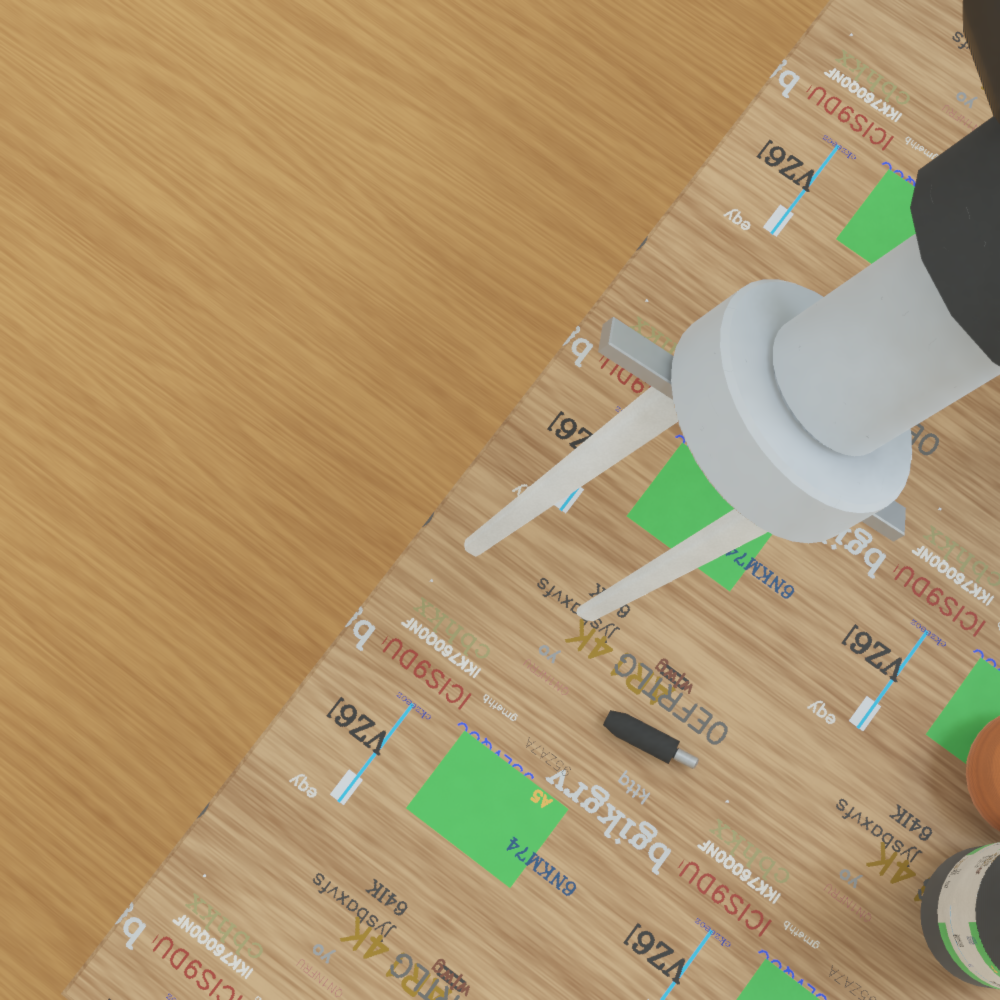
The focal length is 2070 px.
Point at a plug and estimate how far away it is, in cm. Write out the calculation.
Location: (647, 738)
Edge pixels: (606, 717), (696, 764)
Size in the image = √((696 − 606)² + (764 − 717)²) = 102 px
True size ≈ 4.4 cm
Depth = focal length × true size / size in the image = 2070 × 4.4 / 102 = 89.3 cm
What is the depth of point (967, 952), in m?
0.810
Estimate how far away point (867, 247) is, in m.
0.951
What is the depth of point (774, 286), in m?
0.641
